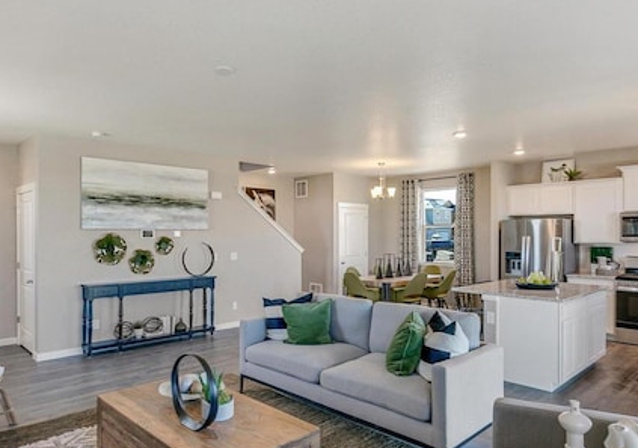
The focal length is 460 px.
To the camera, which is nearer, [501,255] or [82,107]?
[82,107]

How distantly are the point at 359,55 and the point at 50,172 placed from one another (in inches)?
160

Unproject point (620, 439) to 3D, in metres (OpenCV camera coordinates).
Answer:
(0.80, 0.57, 1.23)

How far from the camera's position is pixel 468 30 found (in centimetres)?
276

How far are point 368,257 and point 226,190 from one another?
3.82 metres

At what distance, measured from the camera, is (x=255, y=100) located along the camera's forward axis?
405 centimetres

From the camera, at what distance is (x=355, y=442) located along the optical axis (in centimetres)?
312

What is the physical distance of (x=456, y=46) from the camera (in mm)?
2970

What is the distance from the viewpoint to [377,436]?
3216 millimetres

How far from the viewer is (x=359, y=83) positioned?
3646 mm

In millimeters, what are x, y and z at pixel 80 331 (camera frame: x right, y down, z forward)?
(-2882, 1296, 5390)

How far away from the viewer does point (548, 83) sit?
3744mm

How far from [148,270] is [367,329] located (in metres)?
3.40

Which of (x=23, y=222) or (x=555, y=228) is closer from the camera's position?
(x=23, y=222)

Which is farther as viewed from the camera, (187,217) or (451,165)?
(451,165)

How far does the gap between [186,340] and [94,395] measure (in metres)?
2.18

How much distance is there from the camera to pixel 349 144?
609cm

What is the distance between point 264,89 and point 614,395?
4002mm

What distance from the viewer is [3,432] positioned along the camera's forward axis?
3145 mm

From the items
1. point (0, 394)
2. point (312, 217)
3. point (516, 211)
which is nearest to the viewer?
point (0, 394)

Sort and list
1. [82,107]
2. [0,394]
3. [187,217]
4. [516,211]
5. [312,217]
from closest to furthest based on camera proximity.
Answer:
[0,394] → [82,107] → [187,217] → [516,211] → [312,217]

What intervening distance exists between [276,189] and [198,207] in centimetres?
327

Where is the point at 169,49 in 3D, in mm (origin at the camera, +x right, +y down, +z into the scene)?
(-938, -1086, 2922)
